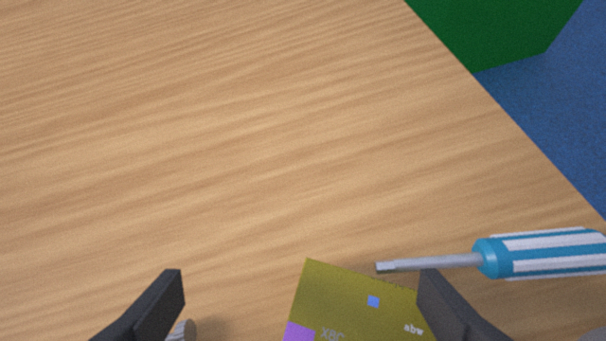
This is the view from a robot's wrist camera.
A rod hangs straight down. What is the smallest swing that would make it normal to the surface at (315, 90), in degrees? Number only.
0
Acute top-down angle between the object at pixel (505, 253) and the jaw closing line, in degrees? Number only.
3
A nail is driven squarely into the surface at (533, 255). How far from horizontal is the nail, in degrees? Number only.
82
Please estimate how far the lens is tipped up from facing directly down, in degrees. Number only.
31
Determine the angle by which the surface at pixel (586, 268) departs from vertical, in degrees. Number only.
23
